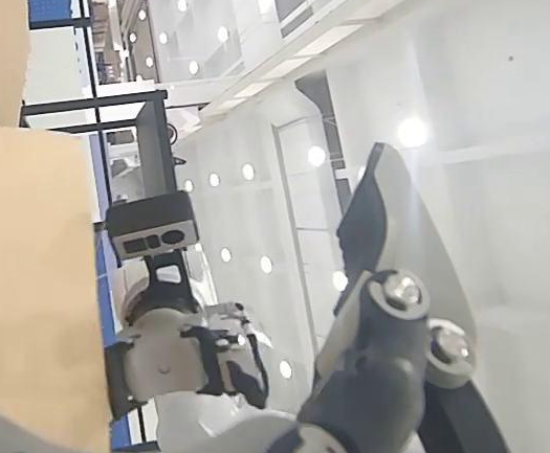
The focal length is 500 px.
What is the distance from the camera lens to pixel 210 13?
5626mm

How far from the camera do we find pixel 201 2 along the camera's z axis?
5561 mm

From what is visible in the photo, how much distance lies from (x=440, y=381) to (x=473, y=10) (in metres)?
5.403

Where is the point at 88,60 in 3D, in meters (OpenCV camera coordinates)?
(-1.156, -1.049, 2.974)

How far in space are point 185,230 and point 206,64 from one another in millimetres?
5833

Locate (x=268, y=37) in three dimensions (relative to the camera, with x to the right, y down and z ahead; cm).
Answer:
(-1.4, -206.0, 548.2)

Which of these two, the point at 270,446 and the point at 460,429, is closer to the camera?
the point at 270,446

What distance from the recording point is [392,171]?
0.118 m

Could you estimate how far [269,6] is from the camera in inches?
209.28

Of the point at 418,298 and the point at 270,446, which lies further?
the point at 418,298

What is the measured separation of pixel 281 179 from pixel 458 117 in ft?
6.402

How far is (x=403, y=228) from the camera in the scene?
0.108 metres

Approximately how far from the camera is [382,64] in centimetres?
519.8

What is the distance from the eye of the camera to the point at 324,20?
15.705 feet

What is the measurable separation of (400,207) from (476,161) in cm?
517.0

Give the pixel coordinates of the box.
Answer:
(6, 249)

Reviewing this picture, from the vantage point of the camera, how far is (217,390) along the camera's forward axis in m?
0.369
